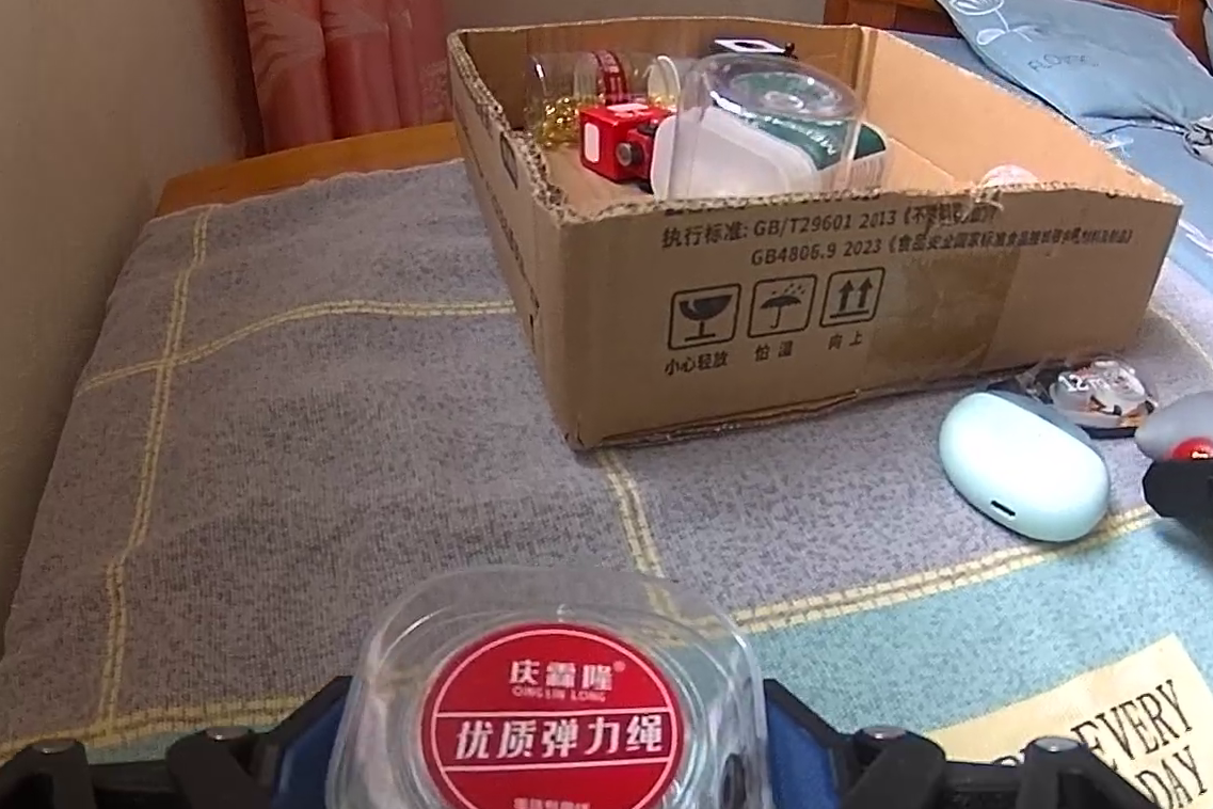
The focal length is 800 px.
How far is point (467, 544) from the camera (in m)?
0.210
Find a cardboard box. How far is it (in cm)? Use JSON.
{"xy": [665, 318], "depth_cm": 20.3}
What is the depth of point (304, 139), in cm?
64.2
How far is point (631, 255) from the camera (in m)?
0.186
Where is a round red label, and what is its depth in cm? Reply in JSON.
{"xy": [553, 732], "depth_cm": 12.3}
